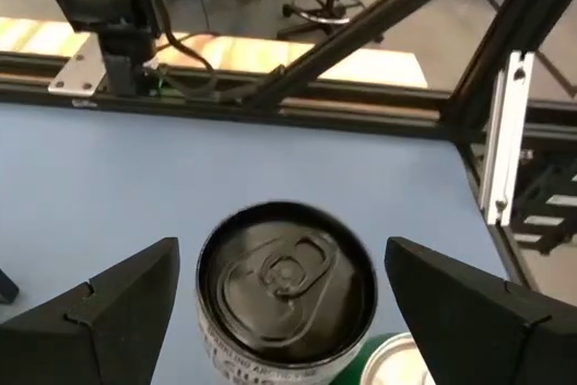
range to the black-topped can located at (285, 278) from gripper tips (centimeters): 0.8
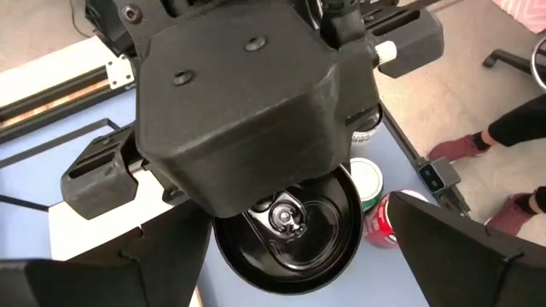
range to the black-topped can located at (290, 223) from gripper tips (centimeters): 1.0
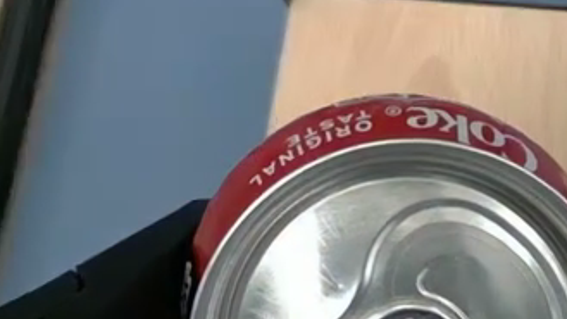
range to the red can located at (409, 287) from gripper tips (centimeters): 3.5
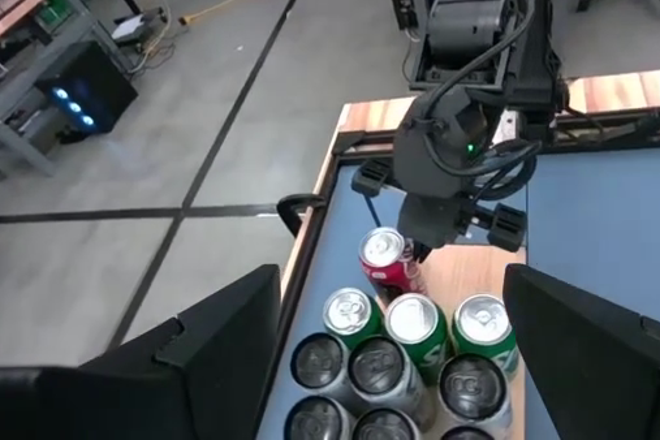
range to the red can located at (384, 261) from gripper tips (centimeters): 38.3
